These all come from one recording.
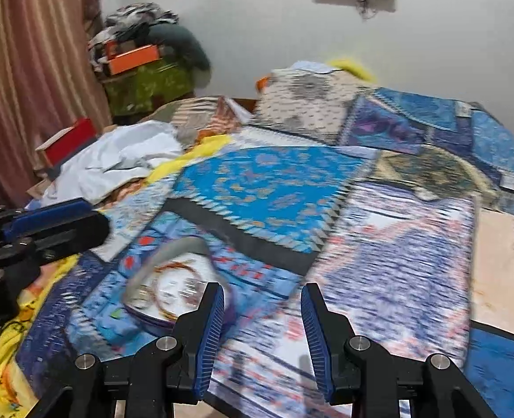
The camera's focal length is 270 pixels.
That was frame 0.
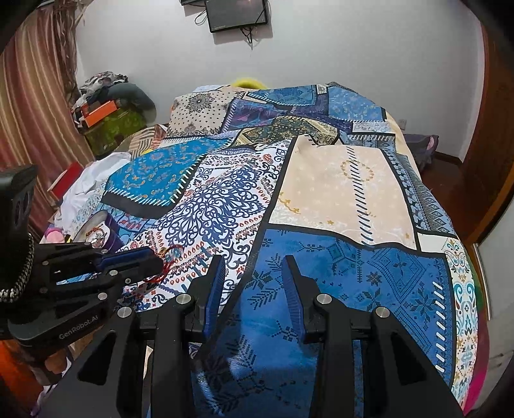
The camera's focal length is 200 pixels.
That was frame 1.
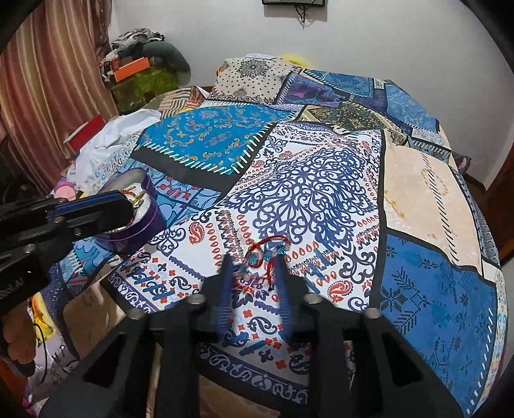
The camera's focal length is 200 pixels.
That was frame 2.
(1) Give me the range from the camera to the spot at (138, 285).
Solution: 10.8 cm
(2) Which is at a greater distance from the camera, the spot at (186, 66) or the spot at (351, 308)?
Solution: the spot at (186, 66)
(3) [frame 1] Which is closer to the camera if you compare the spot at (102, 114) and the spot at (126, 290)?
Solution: the spot at (126, 290)
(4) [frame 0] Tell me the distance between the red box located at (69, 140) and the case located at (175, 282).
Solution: 110.4 cm
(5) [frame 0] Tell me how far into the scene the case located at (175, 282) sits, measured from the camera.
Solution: 23.3 cm
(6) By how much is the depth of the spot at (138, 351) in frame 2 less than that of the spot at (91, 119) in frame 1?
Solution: 98.8 cm
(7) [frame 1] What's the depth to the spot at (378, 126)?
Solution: 44.4 cm
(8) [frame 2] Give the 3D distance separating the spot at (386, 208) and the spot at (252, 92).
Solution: 49.4 cm
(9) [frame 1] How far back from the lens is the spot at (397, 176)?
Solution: 23.1 cm
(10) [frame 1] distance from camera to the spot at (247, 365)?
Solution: 8.6 cm
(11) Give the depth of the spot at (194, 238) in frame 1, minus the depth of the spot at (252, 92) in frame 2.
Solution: -30.4 cm
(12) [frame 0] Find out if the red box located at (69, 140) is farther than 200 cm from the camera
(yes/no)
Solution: no
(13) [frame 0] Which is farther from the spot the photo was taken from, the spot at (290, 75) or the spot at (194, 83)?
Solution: the spot at (194, 83)
